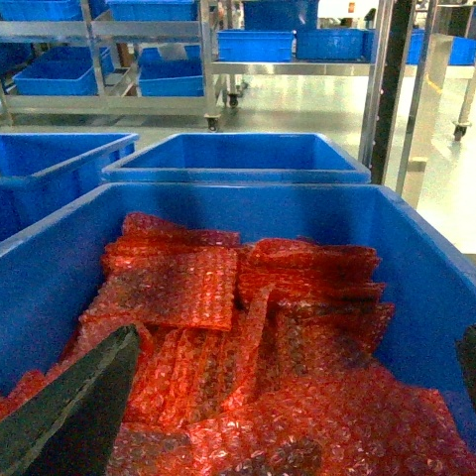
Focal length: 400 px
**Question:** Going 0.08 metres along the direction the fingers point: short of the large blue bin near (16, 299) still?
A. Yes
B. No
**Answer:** A

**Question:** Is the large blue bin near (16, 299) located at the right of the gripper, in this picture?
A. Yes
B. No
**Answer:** B

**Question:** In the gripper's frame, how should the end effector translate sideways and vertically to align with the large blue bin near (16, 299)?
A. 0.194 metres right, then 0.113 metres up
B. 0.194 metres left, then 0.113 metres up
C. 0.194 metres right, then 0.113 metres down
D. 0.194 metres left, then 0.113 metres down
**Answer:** D

